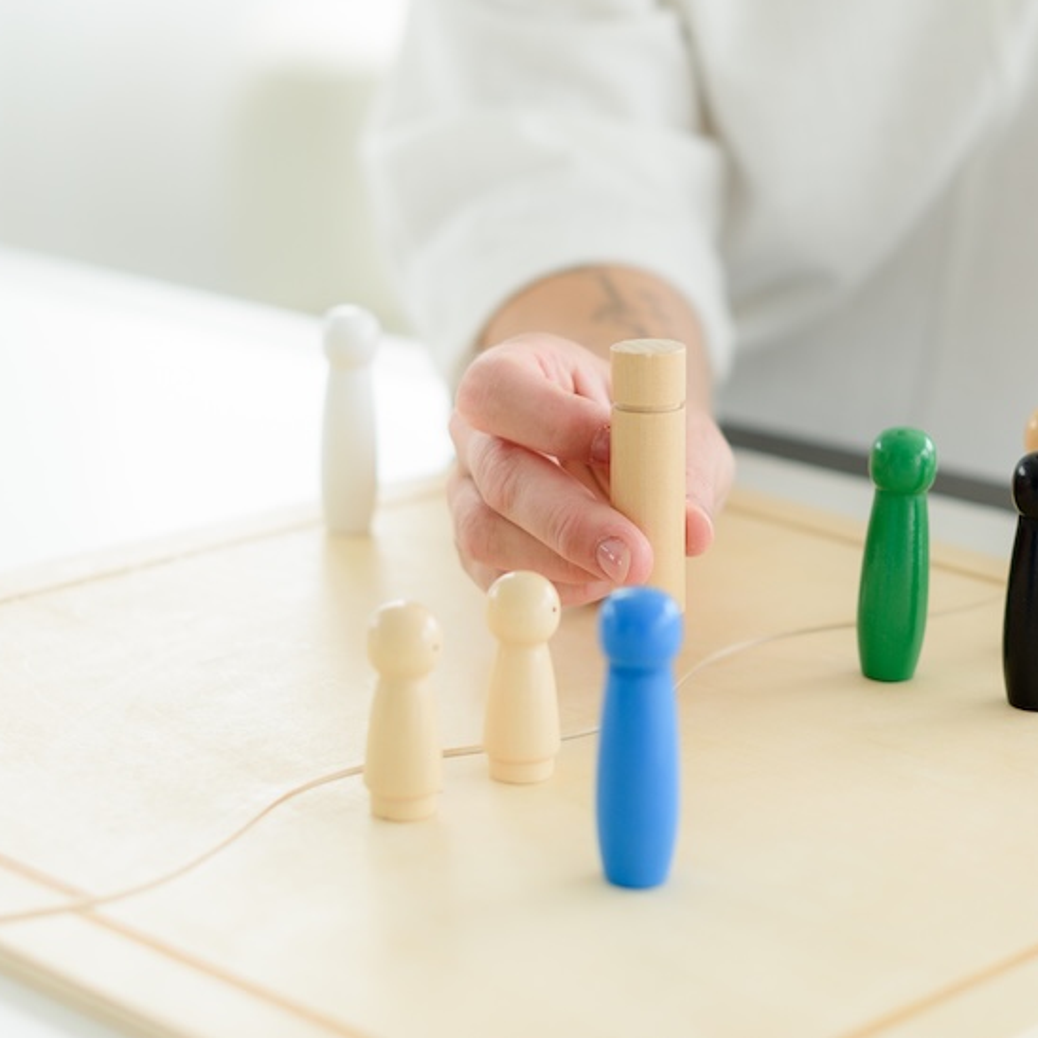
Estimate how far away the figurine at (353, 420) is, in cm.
127.7
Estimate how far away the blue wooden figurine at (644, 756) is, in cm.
92.8
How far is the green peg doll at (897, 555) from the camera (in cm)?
111.4
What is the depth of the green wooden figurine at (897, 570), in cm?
111.4
